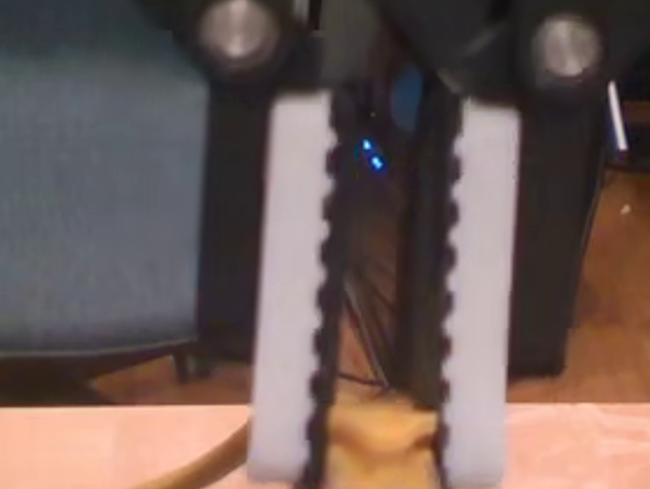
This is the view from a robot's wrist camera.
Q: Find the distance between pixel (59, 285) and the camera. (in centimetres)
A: Around 122.7 cm
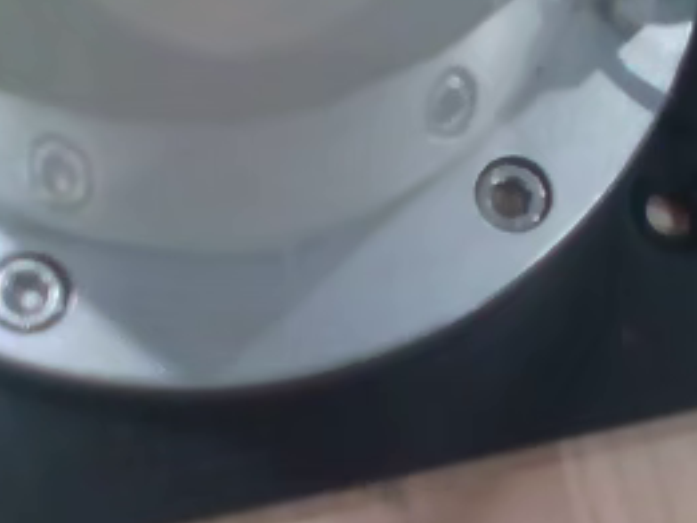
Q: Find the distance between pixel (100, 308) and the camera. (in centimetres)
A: Around 17.6 cm
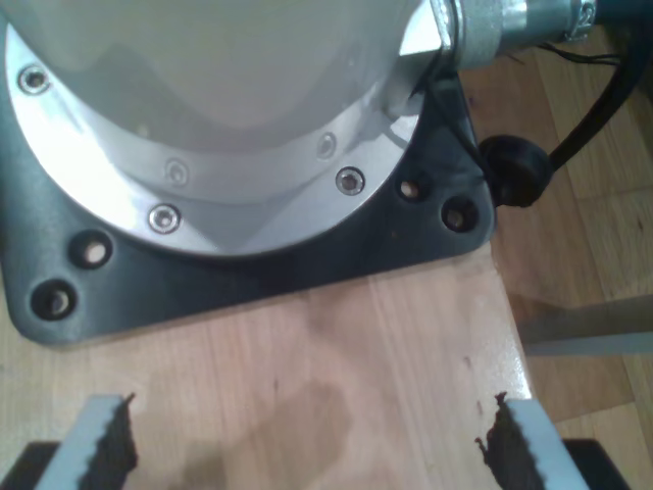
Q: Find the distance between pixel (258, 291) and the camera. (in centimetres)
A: Around 18.3 cm
